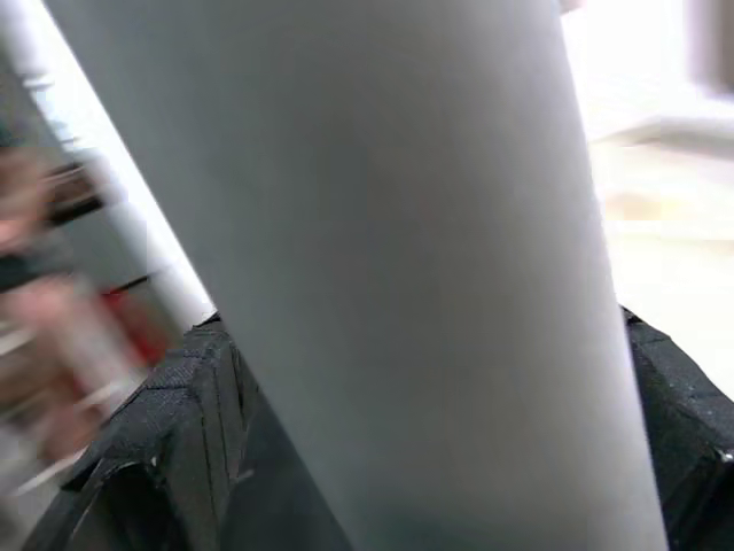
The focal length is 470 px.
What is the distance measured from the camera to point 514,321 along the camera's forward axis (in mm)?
52

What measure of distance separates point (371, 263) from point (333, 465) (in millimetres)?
31

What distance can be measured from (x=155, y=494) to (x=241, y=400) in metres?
0.022

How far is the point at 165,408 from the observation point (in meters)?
0.063

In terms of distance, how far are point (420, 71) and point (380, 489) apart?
0.050 metres

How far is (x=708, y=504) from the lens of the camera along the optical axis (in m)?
0.058

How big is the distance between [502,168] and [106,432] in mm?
61

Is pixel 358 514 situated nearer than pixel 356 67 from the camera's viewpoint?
No

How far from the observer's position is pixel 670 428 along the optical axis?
2.48 inches

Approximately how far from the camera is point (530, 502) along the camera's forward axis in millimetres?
57

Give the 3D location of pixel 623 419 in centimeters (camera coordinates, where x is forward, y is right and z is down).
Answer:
(6.0, 3.3, 1.9)

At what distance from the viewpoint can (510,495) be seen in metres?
0.056

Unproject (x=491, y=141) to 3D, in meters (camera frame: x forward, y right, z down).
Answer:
(0.049, 0.013, -0.014)

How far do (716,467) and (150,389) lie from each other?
75 mm

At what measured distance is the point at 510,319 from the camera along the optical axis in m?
0.052

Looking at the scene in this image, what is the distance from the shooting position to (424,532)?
0.063 meters

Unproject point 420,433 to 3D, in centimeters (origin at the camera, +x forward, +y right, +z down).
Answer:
(5.5, 0.6, 1.9)

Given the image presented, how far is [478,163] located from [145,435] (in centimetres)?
5.3

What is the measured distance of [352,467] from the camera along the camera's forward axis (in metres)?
0.061

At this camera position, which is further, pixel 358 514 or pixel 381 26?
pixel 358 514
